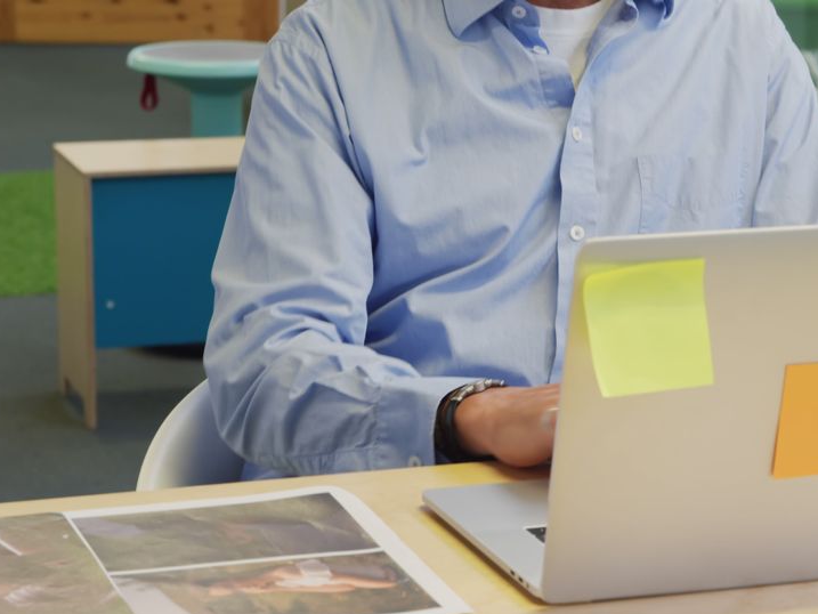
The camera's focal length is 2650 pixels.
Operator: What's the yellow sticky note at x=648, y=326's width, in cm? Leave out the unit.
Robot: 7.6
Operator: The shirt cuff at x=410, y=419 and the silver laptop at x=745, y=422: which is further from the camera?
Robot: shirt cuff
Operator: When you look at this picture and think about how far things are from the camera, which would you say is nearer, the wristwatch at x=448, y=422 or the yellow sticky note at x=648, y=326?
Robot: yellow sticky note
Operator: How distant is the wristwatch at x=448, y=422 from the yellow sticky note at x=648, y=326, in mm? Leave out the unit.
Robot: 424
